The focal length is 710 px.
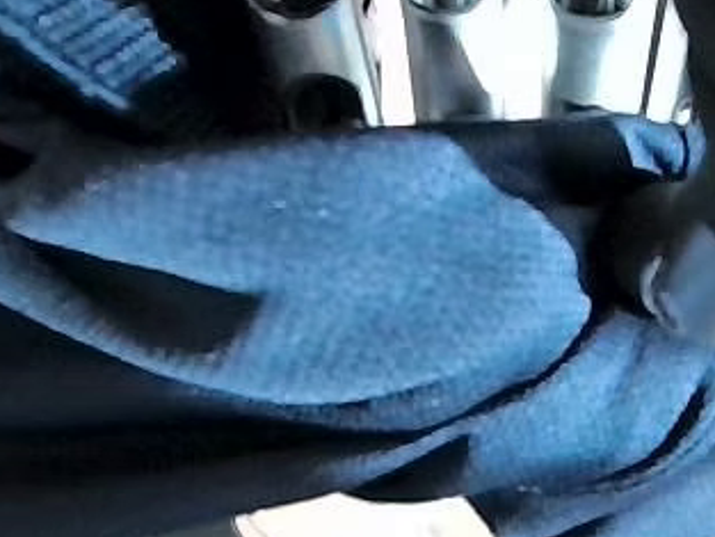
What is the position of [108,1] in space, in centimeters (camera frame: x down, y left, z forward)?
(-3.1, 2.8, 9.4)

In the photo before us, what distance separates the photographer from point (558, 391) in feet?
0.287

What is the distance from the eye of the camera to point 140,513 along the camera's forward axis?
94 millimetres

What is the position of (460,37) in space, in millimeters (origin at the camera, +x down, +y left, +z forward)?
(-39, -18, 125)

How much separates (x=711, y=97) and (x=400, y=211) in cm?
3.3

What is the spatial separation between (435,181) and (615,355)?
33mm

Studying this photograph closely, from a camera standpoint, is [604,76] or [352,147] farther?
[604,76]

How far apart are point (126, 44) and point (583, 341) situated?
0.220 ft

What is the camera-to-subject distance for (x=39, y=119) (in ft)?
0.320

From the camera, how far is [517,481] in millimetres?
91

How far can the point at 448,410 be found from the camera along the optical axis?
3.36 inches

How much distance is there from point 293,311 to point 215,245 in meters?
0.011

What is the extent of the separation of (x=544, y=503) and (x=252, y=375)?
0.148 ft

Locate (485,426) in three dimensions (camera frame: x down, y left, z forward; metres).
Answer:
(0.020, -0.016, 0.087)

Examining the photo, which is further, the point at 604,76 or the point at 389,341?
the point at 604,76

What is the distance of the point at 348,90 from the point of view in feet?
0.360

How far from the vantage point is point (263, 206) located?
80 mm

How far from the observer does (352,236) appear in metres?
0.079

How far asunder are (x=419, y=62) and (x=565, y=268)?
0.197 ft

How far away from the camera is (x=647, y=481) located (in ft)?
0.311
